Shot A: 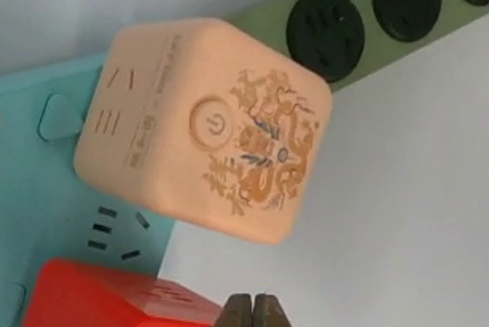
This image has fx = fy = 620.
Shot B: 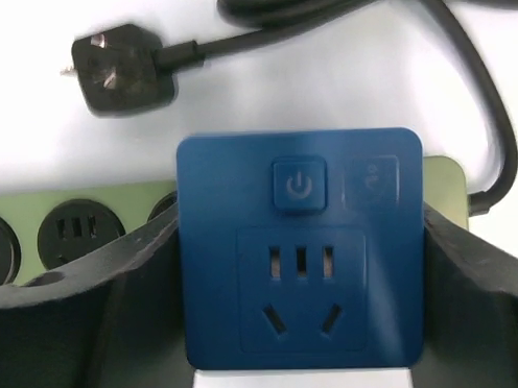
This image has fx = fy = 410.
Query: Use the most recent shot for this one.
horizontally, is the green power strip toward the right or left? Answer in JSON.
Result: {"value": "left"}
